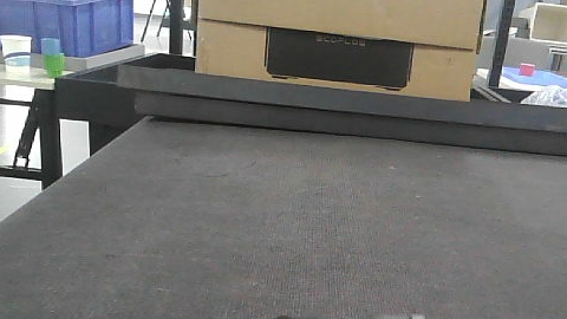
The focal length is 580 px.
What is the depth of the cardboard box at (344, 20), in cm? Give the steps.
Physical size ≈ 44.9 cm
Opposite edges: (198, 3), (478, 36)
Size in the image = √((478 − 198)² + (36 − 3)²) = 282 px
Depth = focal length × physical size ÷ size in the image = 580 × 44.9 ÷ 282 = 92.3 cm
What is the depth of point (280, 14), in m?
0.921
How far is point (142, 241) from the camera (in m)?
0.525
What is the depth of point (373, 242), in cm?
57.4
